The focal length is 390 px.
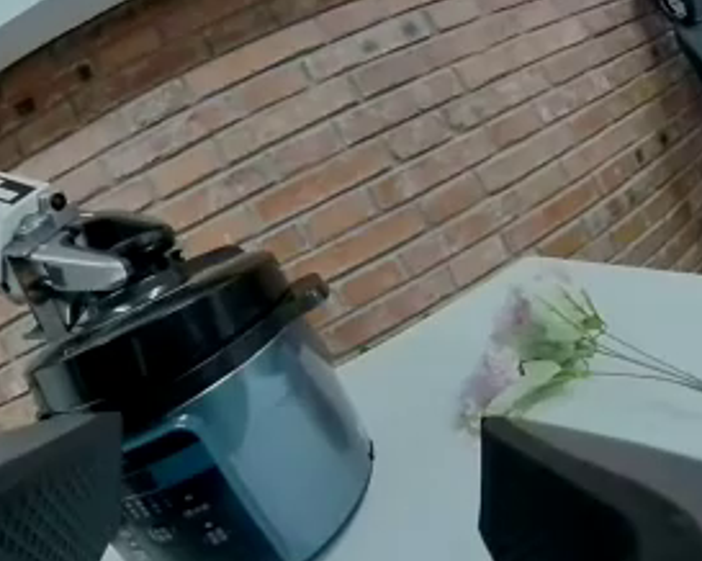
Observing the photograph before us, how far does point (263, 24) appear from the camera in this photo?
542mm

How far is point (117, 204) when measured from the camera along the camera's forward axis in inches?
20.82

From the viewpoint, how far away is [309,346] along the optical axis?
322 mm

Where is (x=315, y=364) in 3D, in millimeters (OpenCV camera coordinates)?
(-28, 68, 315)

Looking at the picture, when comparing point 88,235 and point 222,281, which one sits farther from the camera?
point 88,235

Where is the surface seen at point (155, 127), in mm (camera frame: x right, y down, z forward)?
(-302, -237, 527)

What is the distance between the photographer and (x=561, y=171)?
0.70 meters

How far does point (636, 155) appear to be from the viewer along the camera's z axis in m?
0.74

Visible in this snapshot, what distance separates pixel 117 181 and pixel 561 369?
2.055 ft

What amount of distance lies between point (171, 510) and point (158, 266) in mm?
191

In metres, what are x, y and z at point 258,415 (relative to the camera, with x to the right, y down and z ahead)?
(-0.059, 0.090, 0.248)

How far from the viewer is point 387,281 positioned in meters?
0.64

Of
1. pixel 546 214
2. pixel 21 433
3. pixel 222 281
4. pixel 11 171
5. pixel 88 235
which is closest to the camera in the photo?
pixel 21 433

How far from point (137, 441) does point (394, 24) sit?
695 millimetres

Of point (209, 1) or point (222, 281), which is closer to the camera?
point (222, 281)

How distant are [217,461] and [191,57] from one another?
0.58 metres

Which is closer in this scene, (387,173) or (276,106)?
(276,106)

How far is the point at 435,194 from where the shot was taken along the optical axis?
25.33 inches

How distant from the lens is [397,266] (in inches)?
25.32

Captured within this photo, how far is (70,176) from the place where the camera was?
19.86 inches

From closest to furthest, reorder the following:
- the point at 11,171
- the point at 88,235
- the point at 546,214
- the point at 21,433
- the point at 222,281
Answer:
the point at 21,433
the point at 222,281
the point at 88,235
the point at 11,171
the point at 546,214

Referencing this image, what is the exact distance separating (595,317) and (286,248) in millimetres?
424

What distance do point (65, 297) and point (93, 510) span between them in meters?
0.32
